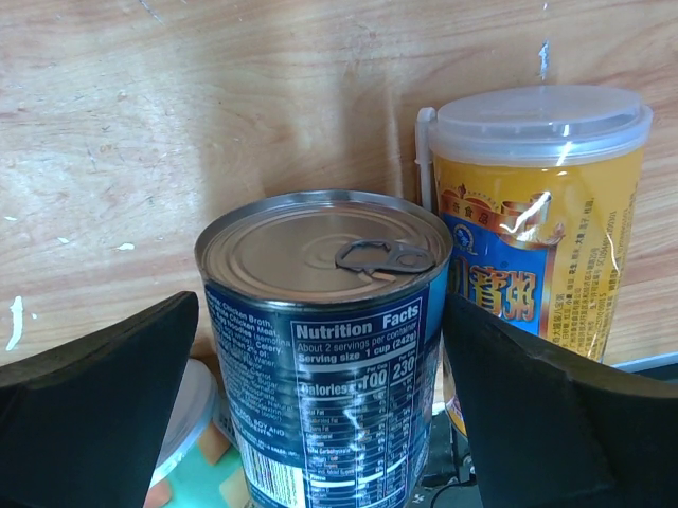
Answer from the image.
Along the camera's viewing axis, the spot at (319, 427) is 12.5 cm out.
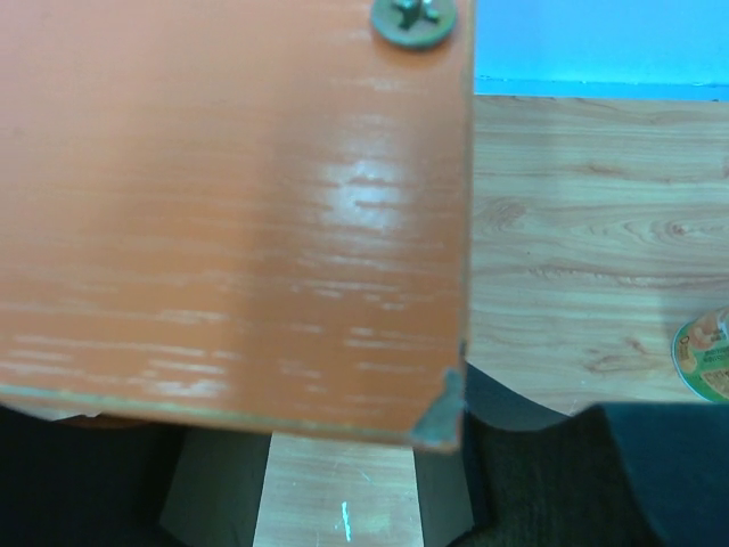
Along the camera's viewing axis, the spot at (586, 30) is 43.0 cm out.
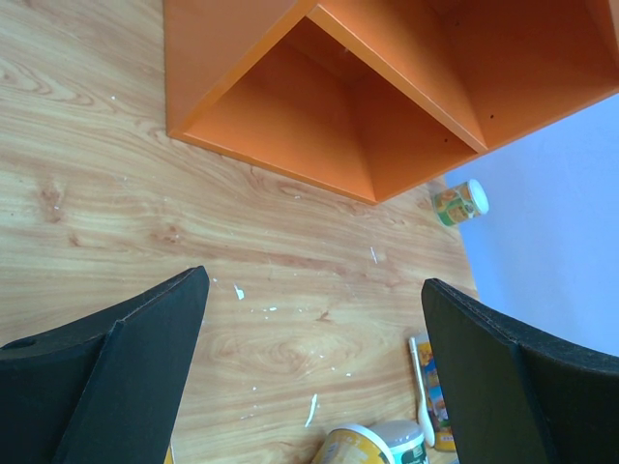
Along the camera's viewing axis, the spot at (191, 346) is 13.5 cm out.
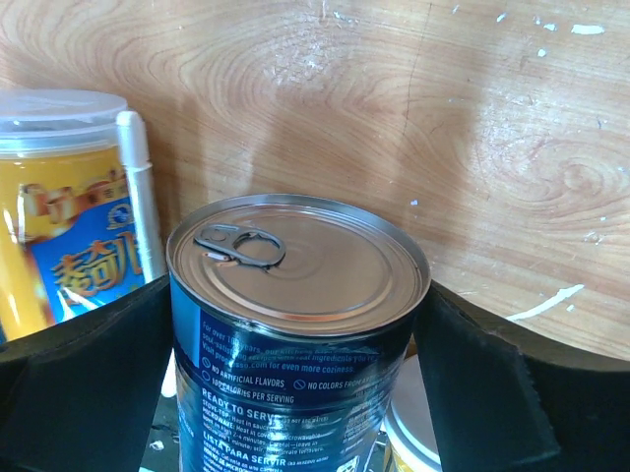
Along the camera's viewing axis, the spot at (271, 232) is 13.4 cm out.
